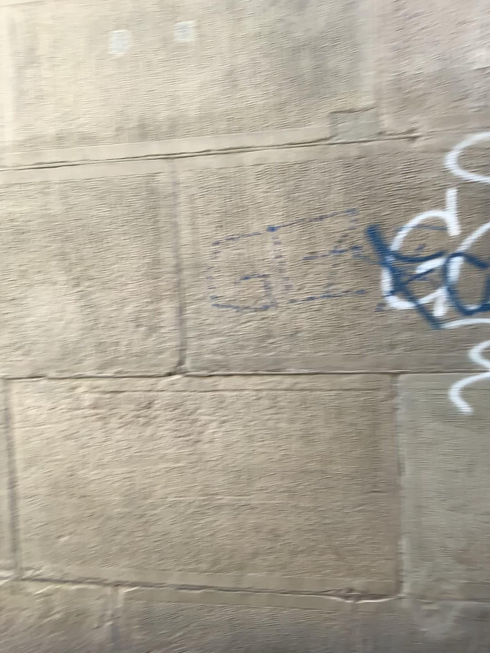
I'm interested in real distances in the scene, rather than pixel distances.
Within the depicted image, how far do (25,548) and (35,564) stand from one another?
0.27 ft

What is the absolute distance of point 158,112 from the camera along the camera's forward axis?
7.28 feet

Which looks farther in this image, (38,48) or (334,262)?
(38,48)

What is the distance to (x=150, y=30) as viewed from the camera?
7.23 ft

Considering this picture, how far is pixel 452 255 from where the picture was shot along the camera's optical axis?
206 cm

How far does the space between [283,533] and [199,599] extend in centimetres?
47

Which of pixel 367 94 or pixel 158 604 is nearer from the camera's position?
pixel 367 94

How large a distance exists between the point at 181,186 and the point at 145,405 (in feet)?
3.04

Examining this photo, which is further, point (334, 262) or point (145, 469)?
point (145, 469)

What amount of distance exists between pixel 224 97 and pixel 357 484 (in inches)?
64.2

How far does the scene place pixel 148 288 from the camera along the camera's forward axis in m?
2.27

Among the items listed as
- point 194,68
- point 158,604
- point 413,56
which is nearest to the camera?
point 413,56

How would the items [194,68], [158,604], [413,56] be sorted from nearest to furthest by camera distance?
[413,56] → [194,68] → [158,604]

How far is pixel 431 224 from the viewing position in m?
2.06

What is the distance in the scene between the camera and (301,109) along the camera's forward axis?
2123mm

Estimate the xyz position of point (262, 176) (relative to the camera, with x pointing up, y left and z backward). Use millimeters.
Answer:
(590, -67, -2164)

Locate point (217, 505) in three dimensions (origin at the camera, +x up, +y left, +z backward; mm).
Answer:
(-752, 121, -2270)

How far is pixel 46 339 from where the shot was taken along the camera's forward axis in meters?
2.36

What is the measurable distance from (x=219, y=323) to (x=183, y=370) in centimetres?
25

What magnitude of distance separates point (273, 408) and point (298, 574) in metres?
0.69

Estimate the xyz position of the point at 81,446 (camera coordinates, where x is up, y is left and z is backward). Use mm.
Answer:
(-527, 711, -2359)

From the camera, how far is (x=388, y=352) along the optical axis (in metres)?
2.12

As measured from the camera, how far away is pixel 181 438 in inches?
90.0
